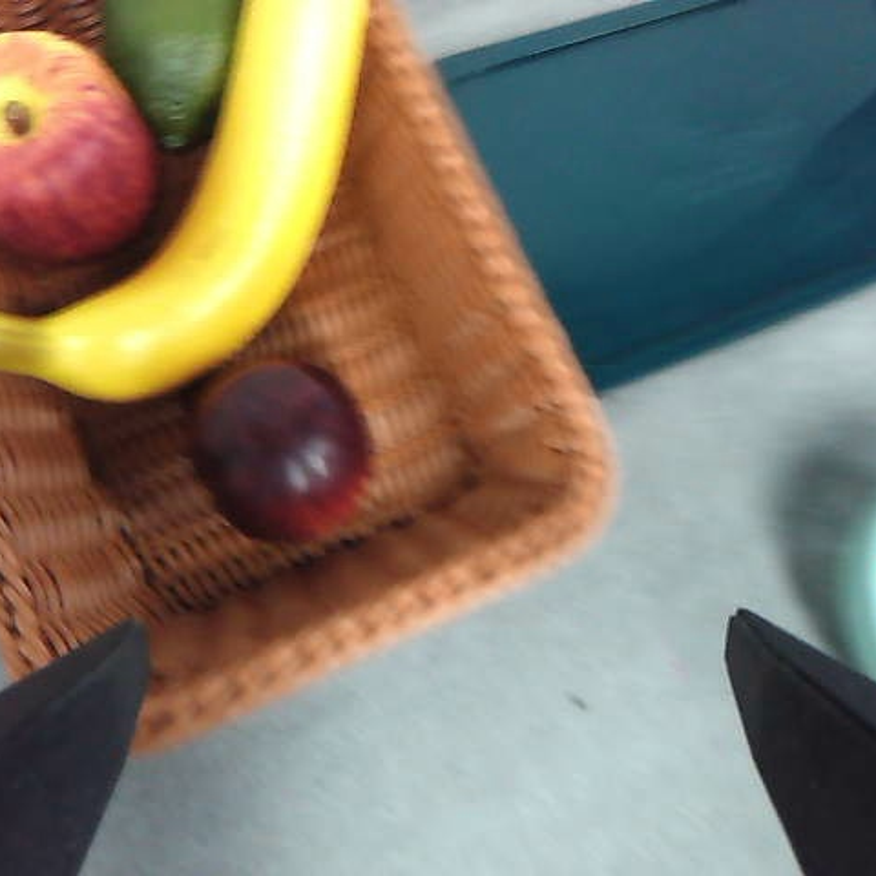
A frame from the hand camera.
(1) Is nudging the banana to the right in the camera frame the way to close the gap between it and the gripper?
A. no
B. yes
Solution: B
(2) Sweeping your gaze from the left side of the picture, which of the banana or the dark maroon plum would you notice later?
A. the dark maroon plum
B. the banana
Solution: A
